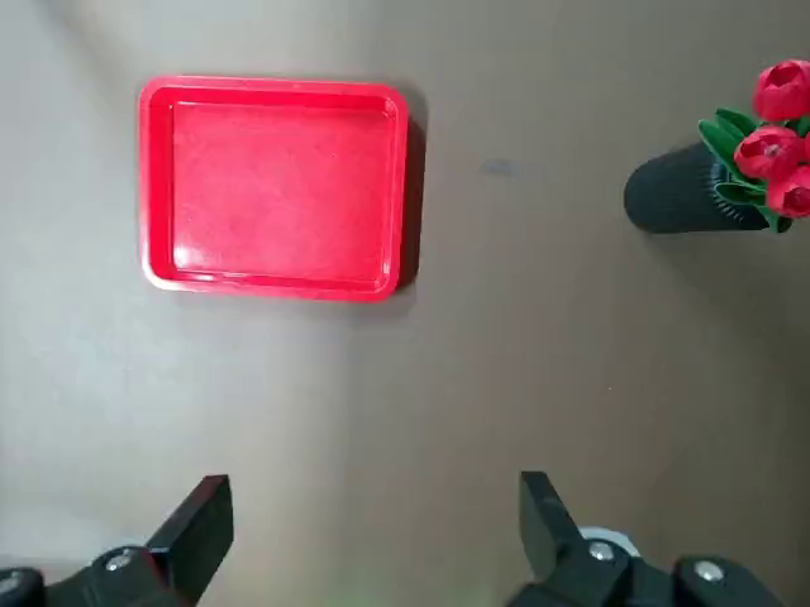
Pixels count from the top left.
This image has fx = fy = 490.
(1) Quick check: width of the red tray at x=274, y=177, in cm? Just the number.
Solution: 32.8
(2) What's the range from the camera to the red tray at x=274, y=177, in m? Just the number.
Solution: 0.631
